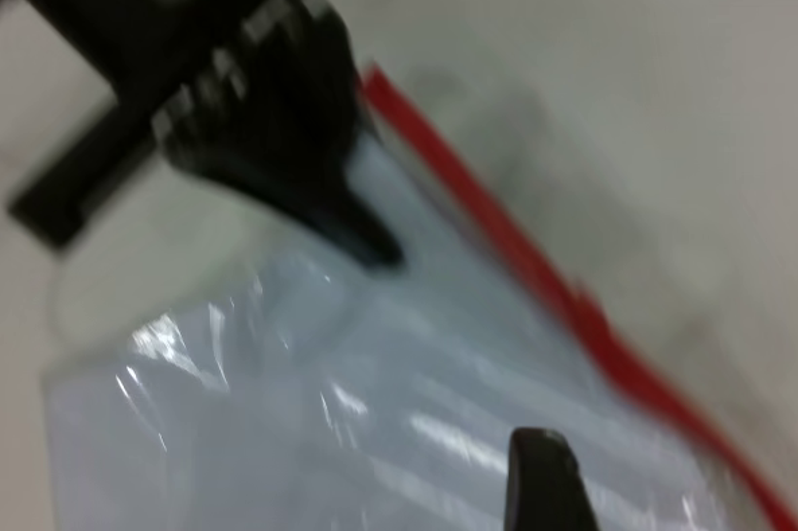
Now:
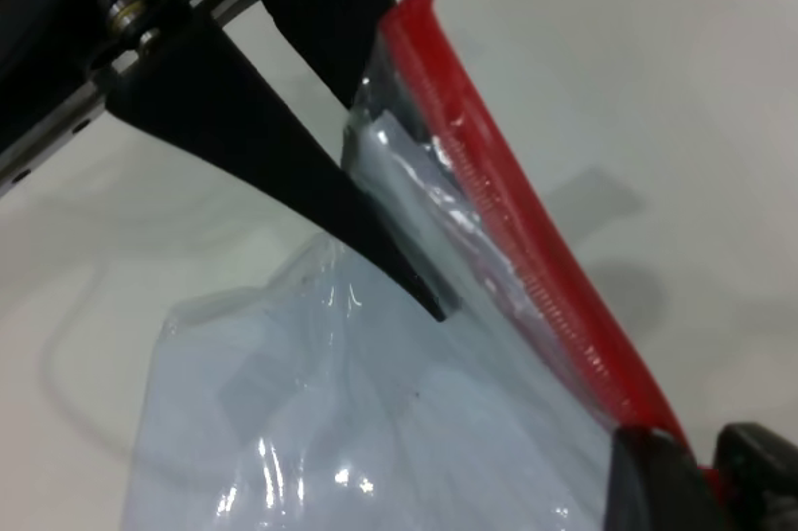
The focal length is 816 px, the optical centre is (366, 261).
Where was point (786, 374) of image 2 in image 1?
[701, 320]
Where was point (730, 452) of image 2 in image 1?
on the gripper
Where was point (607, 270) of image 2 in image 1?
[548, 237]
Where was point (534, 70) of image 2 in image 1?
[473, 50]
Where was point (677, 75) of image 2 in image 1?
[601, 52]
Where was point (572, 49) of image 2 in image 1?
[506, 28]
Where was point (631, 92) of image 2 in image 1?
[561, 69]
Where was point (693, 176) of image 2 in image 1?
[618, 147]
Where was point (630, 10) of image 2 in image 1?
out of view
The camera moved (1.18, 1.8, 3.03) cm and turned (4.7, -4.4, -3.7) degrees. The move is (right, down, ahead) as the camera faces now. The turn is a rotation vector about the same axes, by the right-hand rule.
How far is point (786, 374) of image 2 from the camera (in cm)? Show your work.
Same point in image 1: (701, 320)
Lens distortion: small
Without the rotation = (701, 320) rotated by (-4.7, 4.4, 3.7) degrees = (774, 416)
Parallax in y = 416 - 374 = 42 px
Pixels from centre = 416 - 261 = 155 px
Depth = (focal length * move down - pixels from centre * move ahead) / parallax = (816 * 1.8 - 155 * 3.03) / 42 = (1468.8 - 469.65) / 42 = 999.15 / 42 = 23.8 cm
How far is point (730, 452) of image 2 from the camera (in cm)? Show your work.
Same point in image 1: it moves with the camera, so can't triangulate
Estimated depth: about 12.1 cm
